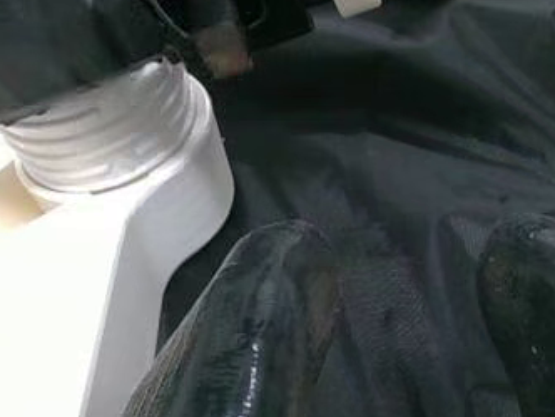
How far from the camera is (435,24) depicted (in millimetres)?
229

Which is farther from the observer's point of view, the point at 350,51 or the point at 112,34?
the point at 350,51

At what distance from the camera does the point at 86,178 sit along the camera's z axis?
0.161 metres

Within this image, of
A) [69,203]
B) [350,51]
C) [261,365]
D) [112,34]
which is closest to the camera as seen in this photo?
[261,365]

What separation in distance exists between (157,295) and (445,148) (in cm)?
10.1

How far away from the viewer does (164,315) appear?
0.607 feet

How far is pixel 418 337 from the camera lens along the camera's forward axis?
17.9 cm

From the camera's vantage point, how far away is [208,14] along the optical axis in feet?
0.403

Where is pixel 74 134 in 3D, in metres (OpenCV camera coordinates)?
(-0.043, -0.016, 0.152)

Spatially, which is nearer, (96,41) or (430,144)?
(96,41)

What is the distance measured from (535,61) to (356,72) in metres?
0.059

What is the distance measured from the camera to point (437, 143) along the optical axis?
0.216m

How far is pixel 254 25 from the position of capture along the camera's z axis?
133 mm

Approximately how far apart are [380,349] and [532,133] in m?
0.086

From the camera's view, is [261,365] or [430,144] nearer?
[261,365]

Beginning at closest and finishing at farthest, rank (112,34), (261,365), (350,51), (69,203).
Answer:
(261,365) < (112,34) < (69,203) < (350,51)

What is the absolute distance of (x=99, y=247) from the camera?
0.544 feet

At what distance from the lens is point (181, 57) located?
5.30 inches

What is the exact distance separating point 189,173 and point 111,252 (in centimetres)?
2.7

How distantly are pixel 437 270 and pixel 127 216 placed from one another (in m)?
0.085

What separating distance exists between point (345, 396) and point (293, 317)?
0.109 metres

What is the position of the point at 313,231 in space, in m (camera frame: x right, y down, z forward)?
(0.005, 0.003, 0.094)

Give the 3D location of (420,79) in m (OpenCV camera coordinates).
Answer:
(0.047, -0.042, 0.220)
